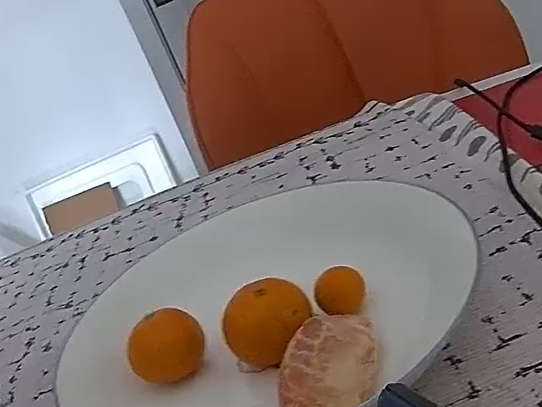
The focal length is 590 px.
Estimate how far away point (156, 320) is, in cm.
27.9
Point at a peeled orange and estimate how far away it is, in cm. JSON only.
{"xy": [330, 372], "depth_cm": 22.1}
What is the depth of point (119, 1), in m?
1.60
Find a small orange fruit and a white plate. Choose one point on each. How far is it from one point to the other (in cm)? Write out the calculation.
Small orange fruit: pixel (339, 290), depth ≈ 26.9 cm
White plate: pixel (405, 230), depth ≈ 27.9 cm
Offset across the image ≈ 4.7 cm
Depth offset = 27.9 − 26.9 = 1.0 cm
Distance = √(offset across the image² + depth offset²) = √(4.7² + 1.0²) = 4.8 cm
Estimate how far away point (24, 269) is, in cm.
54.8
